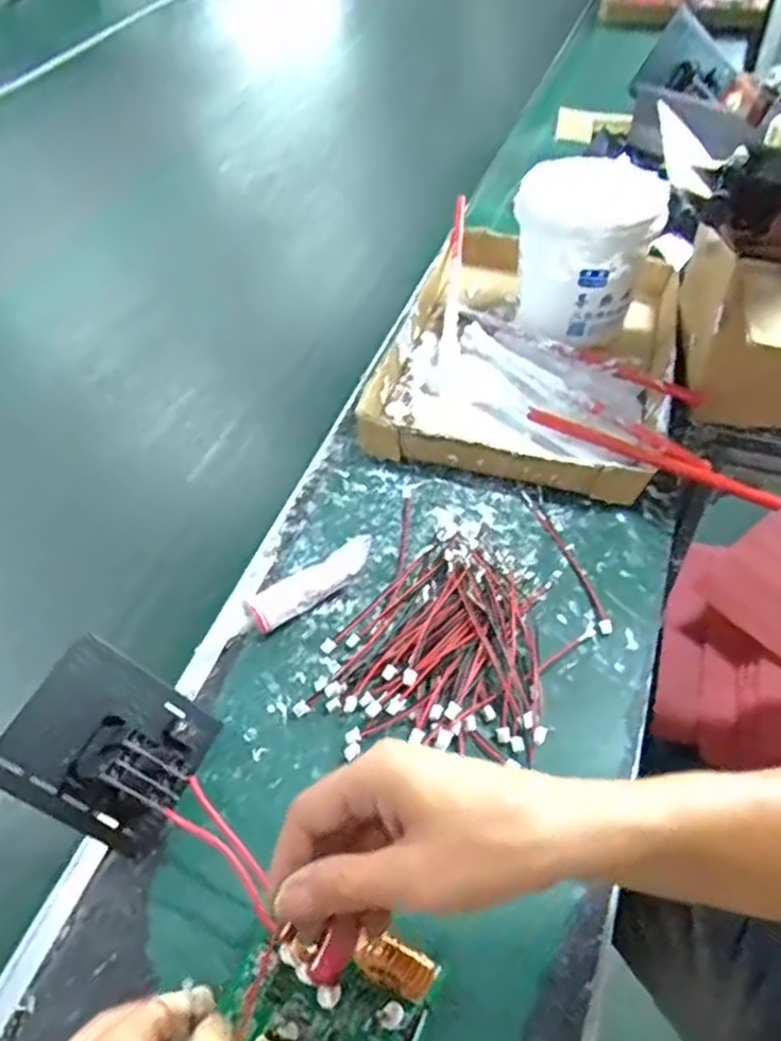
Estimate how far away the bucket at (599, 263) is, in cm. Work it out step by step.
Edge pixels: (591, 157), (591, 347)
Actual size ≈ 17.5 cm
Size in the image = 347 - 157 = 190 px
Focal length ≈ 700 px
Distance = focal length * actual size / size in the image = 700 * 17.5 / 190 = 64.5 cm
